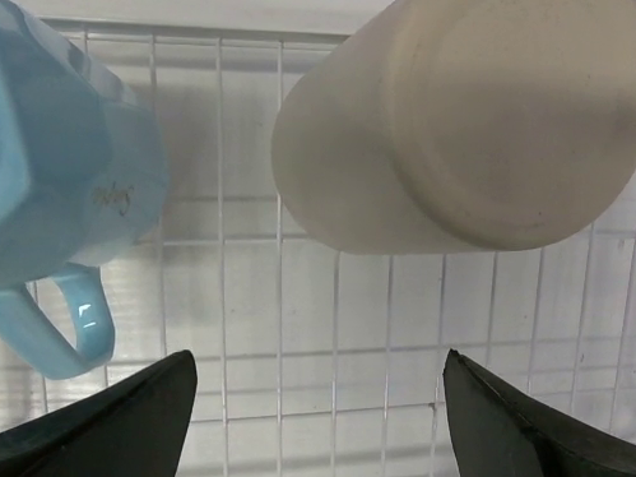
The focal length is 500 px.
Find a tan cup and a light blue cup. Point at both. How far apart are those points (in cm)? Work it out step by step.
Tan cup: pixel (468, 124), depth ≈ 9.8 cm
Light blue cup: pixel (42, 179), depth ≈ 10.8 cm
Offset across the image ≈ 9.0 cm
Depth offset = 10.8 − 9.8 = 1.0 cm
Total distance = √(offset across the image² + depth offset²) = √(9.0² + 1.0²) = 9.1 cm
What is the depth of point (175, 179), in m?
0.251
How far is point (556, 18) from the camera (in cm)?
9.6
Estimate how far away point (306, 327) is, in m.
0.280
